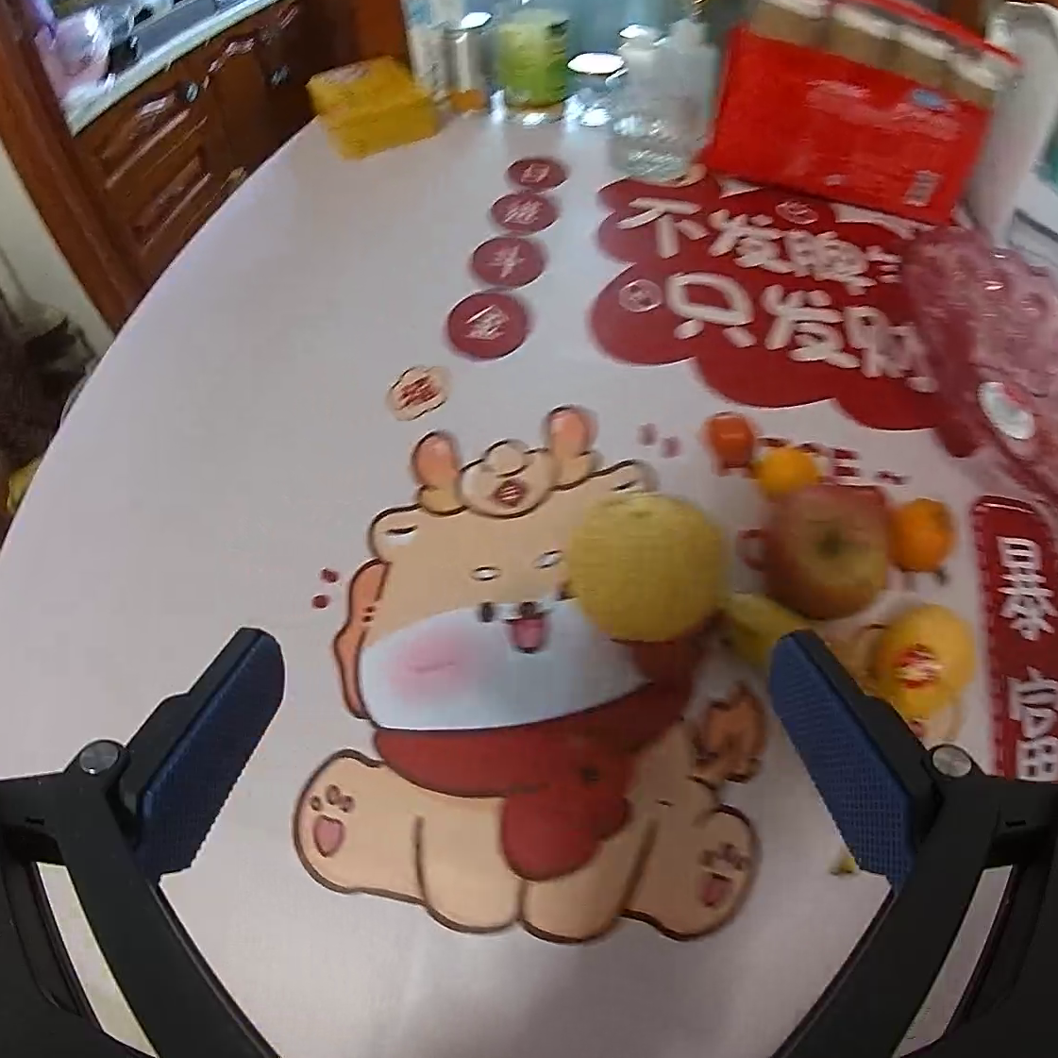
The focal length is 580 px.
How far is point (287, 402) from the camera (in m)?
0.337
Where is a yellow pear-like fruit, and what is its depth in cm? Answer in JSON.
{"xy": [646, 565], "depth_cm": 20.8}
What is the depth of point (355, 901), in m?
0.195
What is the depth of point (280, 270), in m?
0.408
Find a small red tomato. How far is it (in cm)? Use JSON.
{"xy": [730, 433], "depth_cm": 28.9}
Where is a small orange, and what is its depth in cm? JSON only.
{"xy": [924, 536], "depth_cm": 24.6}
